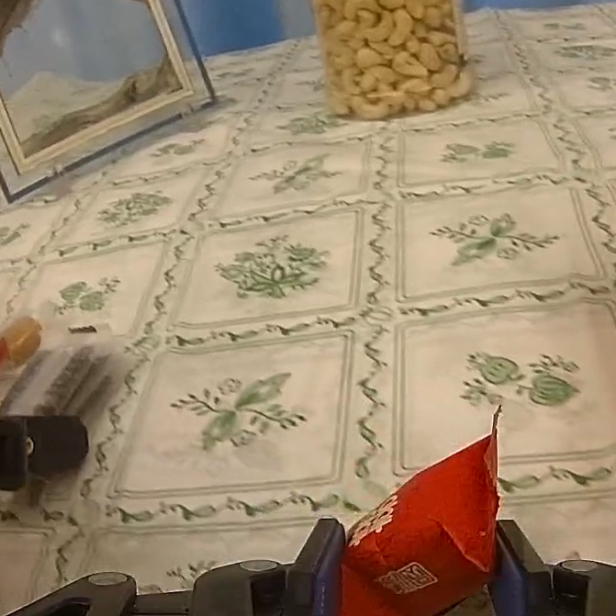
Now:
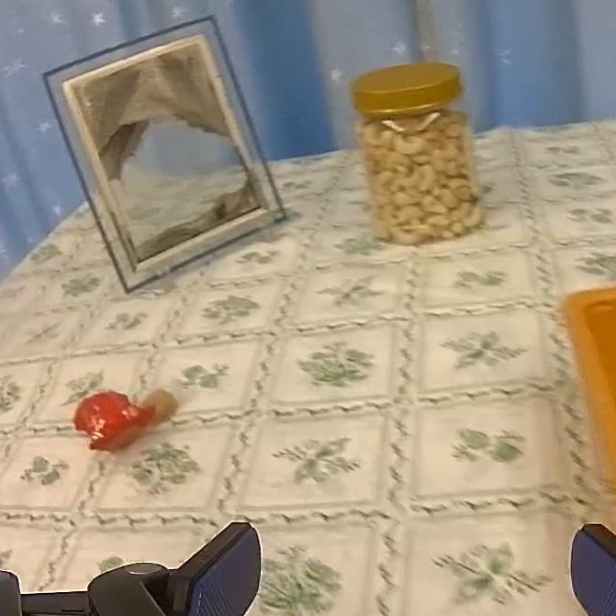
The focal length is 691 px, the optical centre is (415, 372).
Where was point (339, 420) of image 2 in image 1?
[275, 346]
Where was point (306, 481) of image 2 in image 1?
[219, 447]
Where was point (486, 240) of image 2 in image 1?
[481, 110]
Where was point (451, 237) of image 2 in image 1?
[432, 108]
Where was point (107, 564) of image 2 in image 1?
out of view
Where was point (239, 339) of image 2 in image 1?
[139, 242]
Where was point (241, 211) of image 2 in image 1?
[158, 93]
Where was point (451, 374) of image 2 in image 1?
[448, 273]
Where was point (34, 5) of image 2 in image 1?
out of view
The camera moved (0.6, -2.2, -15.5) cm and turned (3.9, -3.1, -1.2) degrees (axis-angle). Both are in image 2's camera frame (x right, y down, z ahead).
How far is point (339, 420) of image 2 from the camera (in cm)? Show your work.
Same point in image 1: (275, 346)
Lens distortion: small
Corrected for the turn = (275, 346) rotated by (-3.9, 3.1, 1.2) degrees = (314, 391)
Parallax in y = 391 - 420 = -29 px
Pixels from centre = 391 - 372 = 19 px
Depth = (focal length * move down - pixels from centre * move ahead) / parallax = (691 * (-2.2) - 19 * (-15.5)) / (-29) = (-1520.2 - (-294.5)) / (-29) = -1225.7 / (-29) = 42.3 cm
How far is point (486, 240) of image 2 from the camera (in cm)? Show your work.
Same point in image 1: (481, 110)
Lens distortion: too large to triangulate
Estimated depth: about 56.0 cm
